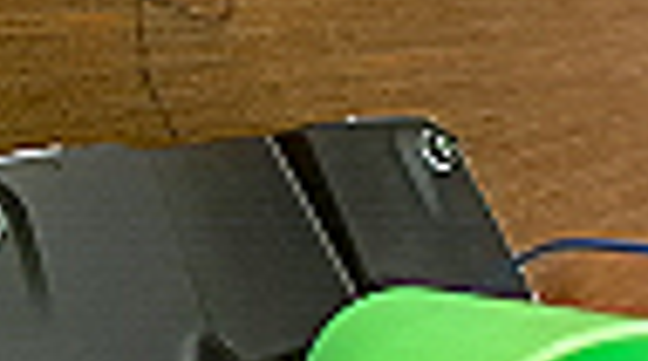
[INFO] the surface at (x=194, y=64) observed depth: 81.4 centimetres
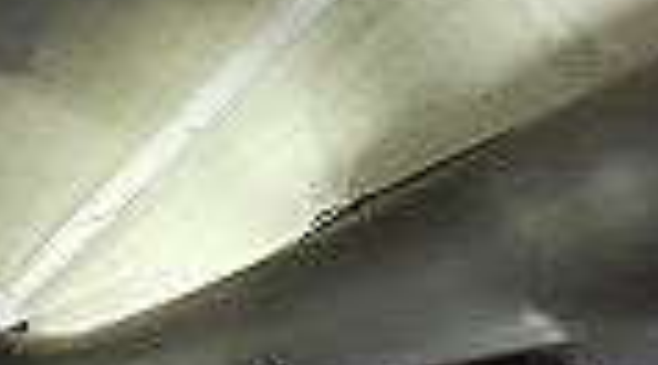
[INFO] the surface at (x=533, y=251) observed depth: 11.5 centimetres
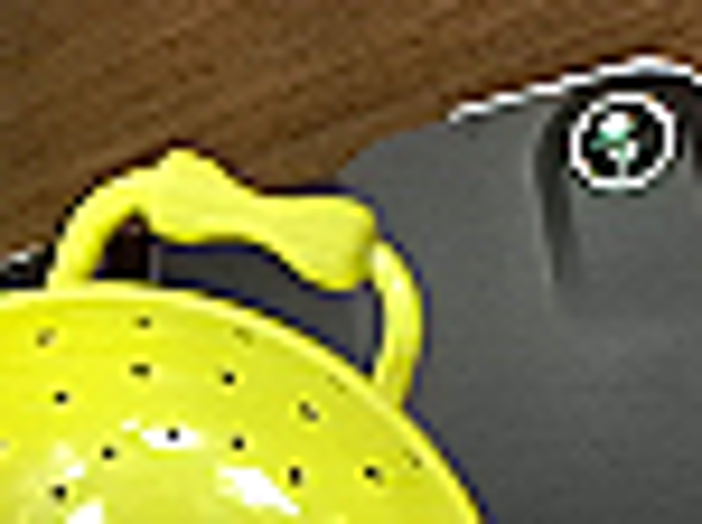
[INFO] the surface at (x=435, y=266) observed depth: 48.8 centimetres
